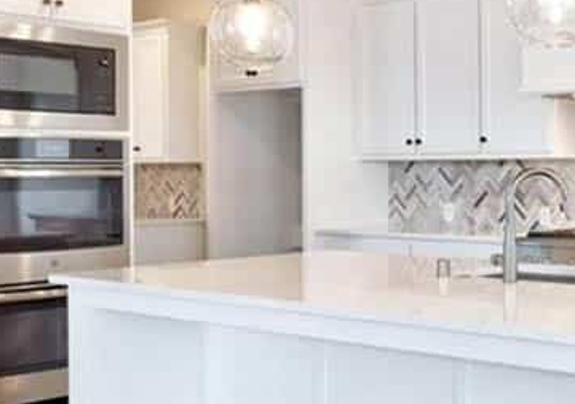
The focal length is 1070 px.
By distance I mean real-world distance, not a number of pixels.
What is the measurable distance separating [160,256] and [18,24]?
250 cm

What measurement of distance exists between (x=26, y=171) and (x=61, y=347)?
2.70 ft

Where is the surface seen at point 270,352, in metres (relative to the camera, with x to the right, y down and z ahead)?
(-0.05, 0.51, 3.67)

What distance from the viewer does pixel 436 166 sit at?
6513 mm

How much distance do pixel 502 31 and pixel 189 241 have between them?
2665mm

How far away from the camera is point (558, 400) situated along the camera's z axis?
2808 millimetres

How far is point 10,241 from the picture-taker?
4917 millimetres

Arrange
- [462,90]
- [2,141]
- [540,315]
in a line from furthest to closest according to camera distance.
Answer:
[462,90] > [2,141] > [540,315]

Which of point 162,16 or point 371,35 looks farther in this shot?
point 162,16

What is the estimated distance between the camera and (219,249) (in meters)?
7.07

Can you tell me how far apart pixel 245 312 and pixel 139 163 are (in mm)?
5148

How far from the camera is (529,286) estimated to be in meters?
3.03

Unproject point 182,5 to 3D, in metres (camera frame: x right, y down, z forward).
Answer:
(-0.78, -1.49, 8.40)

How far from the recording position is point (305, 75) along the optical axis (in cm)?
630

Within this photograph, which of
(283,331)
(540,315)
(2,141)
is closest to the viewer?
(540,315)

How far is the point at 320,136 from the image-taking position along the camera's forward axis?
633 centimetres

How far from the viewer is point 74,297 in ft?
12.3

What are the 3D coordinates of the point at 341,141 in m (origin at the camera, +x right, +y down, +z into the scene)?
(0.32, -0.36, 6.46)

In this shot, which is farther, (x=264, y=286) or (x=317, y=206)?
(x=317, y=206)

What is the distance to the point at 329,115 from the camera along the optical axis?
6399mm

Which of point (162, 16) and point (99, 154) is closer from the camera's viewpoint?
point (99, 154)

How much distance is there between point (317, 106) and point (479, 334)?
4.01 meters

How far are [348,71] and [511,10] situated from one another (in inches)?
139
